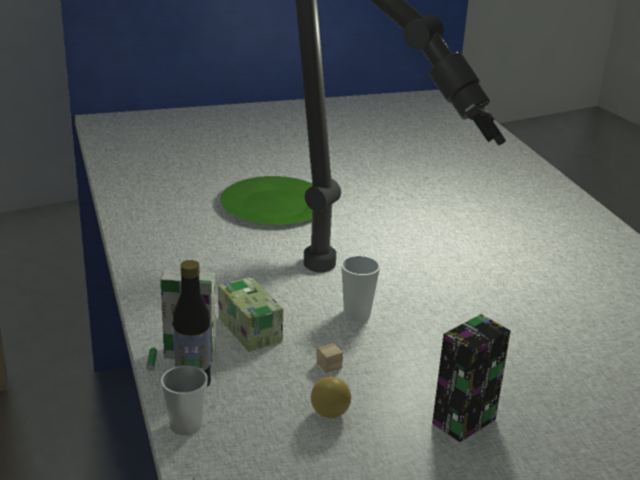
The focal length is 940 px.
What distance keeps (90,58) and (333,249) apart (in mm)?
1052

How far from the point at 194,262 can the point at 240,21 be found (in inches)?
52.88

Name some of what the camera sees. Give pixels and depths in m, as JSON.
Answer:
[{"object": "bottle", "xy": [192, 322], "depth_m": 1.506}, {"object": "cup", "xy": [185, 404], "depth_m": 1.437}]

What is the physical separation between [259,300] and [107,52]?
3.913ft

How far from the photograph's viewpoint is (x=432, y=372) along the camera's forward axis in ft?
5.412

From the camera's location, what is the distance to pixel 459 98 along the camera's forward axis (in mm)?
1621

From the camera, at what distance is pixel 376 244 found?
205.3 cm

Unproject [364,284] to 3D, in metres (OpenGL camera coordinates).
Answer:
(0.082, -0.082, -1.733)

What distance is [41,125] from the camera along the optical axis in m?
3.939

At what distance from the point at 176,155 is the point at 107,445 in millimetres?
927

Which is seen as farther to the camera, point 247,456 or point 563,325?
point 563,325

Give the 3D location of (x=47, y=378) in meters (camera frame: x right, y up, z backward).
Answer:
(-0.882, -0.449, -3.032)

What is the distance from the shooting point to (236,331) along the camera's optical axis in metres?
1.708

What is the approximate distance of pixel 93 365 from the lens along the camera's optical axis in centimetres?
307.3

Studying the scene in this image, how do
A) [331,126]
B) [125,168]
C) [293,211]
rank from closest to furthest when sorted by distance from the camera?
[293,211] → [125,168] → [331,126]

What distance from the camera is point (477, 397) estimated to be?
146.8 centimetres

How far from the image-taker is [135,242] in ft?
6.614

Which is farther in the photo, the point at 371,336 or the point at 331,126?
the point at 331,126
